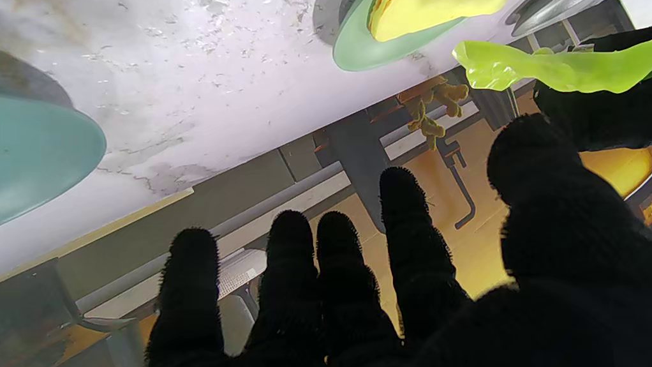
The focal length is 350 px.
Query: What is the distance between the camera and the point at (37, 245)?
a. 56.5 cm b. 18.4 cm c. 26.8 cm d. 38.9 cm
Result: d. 38.9 cm
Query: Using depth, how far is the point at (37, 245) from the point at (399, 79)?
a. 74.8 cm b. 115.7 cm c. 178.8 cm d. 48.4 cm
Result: d. 48.4 cm
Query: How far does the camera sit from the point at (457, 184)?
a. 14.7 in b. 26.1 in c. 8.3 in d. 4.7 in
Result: b. 26.1 in
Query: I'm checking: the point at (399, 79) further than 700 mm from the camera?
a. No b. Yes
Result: a. No
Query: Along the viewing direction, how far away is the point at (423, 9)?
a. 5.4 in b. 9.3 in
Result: b. 9.3 in
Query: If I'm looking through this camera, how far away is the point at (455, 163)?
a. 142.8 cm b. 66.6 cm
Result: b. 66.6 cm
